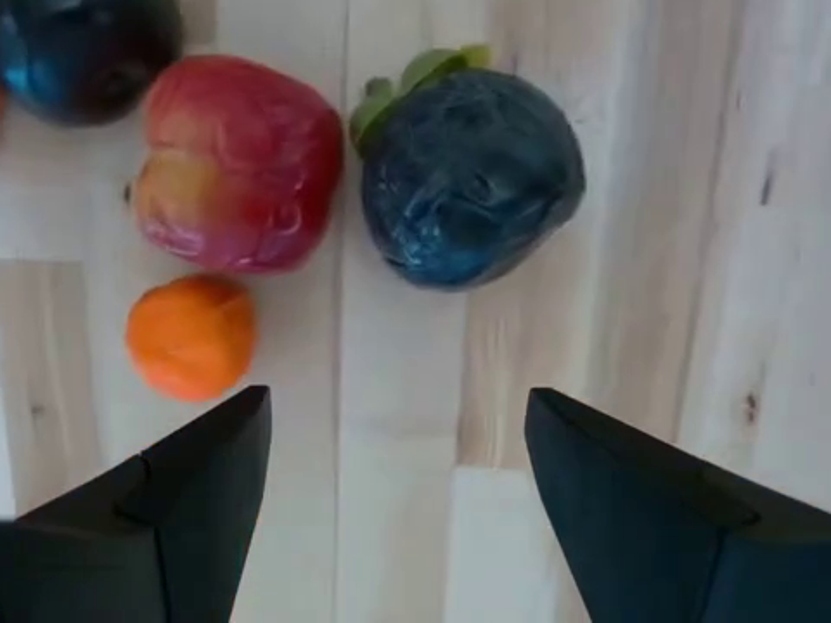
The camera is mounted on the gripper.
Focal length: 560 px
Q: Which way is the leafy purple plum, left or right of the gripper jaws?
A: Right.
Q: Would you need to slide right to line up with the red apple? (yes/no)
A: No.
